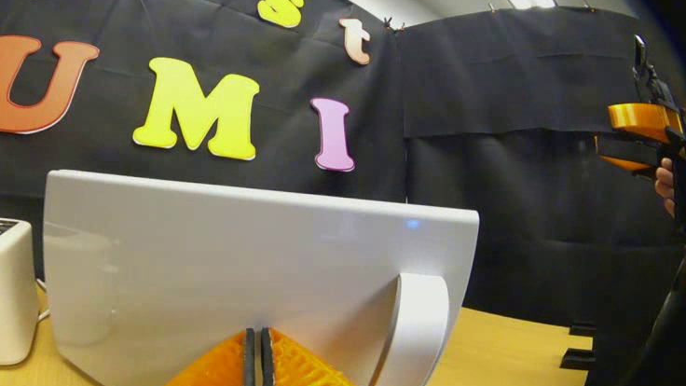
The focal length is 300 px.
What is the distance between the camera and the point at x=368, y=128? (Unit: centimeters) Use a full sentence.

The estimated depth of the point at x=368, y=128 from the camera is 107.8 cm.

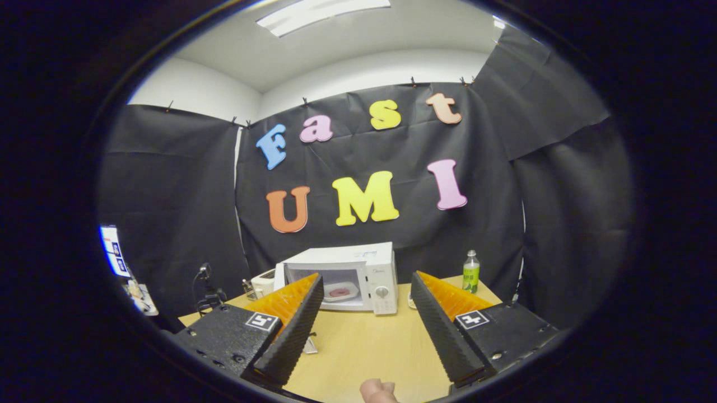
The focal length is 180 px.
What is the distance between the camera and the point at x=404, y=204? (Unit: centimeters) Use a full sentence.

The estimated depth of the point at x=404, y=204 from the camera is 92.0 cm.

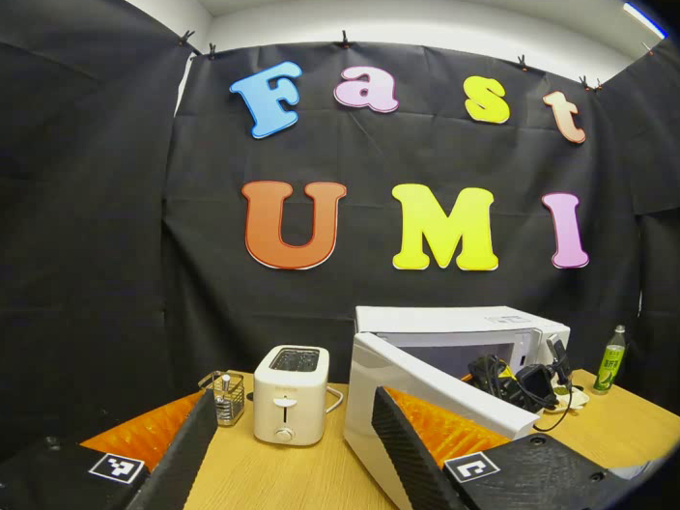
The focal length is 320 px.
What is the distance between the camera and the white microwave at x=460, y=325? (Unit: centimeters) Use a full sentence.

The estimated depth of the white microwave at x=460, y=325 from the camera is 52.2 cm.

